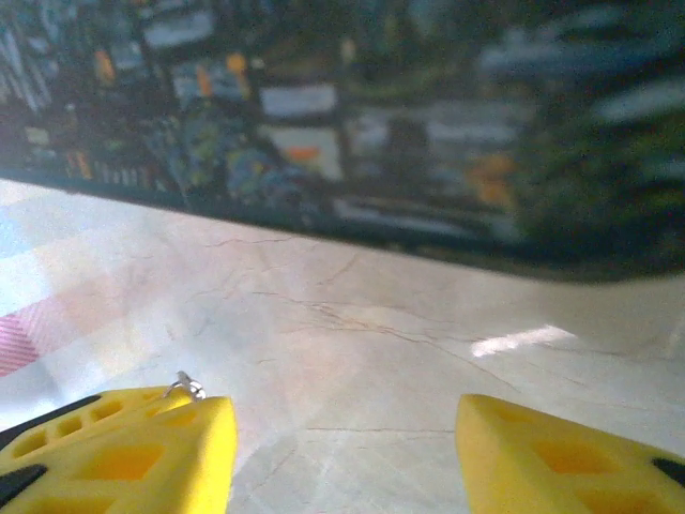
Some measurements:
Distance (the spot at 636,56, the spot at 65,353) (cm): 58.0
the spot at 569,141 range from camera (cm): 8.2
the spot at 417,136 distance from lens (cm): 10.3
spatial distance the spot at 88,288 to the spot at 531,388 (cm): 33.0
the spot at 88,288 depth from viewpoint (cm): 32.9
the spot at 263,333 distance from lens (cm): 18.7
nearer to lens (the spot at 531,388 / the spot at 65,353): spot at 531,388
